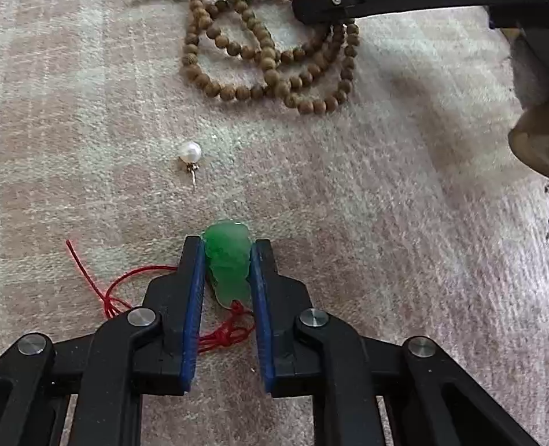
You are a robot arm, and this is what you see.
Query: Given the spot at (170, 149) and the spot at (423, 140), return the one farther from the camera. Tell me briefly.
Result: The spot at (423, 140) is the farther one.
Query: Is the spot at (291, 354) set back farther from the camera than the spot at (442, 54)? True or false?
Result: False.
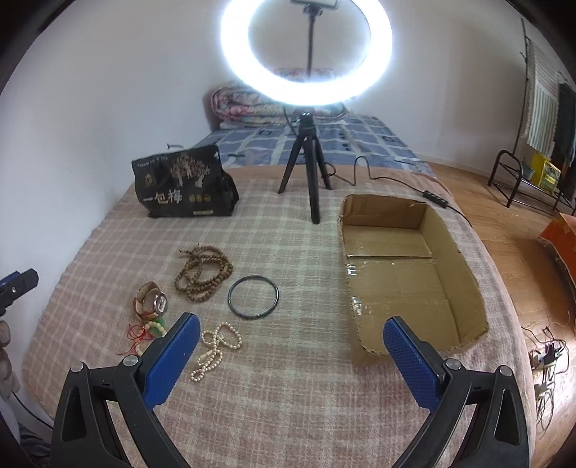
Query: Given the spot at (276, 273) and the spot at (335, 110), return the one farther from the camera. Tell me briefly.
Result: The spot at (335, 110) is the farther one.
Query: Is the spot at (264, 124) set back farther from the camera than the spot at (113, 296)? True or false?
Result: True.
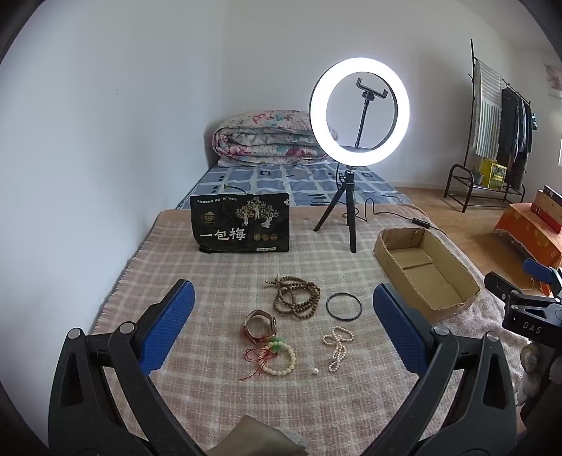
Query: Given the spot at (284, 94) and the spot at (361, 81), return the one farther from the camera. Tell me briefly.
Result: The spot at (284, 94) is the farther one.
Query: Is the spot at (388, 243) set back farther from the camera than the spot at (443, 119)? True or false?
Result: False.
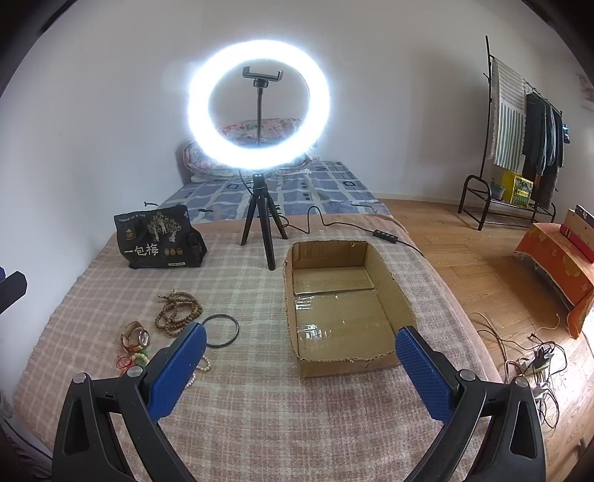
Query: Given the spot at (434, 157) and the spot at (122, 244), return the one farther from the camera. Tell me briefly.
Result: The spot at (434, 157) is the farther one.
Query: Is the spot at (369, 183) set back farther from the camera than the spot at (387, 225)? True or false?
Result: True.
